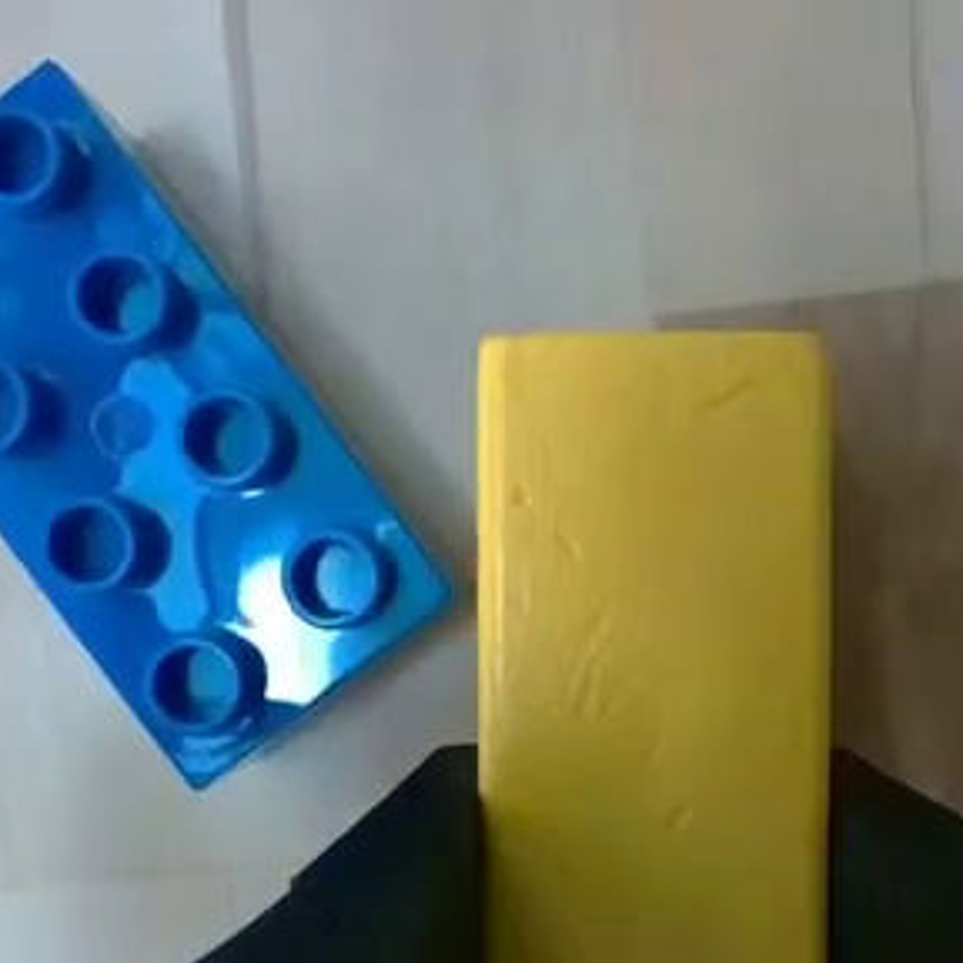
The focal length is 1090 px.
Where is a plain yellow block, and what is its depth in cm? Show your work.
Location: (653, 636)
Edge pixels: (479, 688), (830, 688)
Size in the image = 830 − 479 = 351 px
Physical size ≈ 2.8 cm
Distance = focal length × physical size ÷ size in the image = 1090 × 2.8 ÷ 351 = 8.7 cm
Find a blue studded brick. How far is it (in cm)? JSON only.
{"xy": [125, 503], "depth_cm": 9.9}
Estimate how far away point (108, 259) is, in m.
0.097
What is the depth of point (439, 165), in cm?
11.5
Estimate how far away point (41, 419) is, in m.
0.096
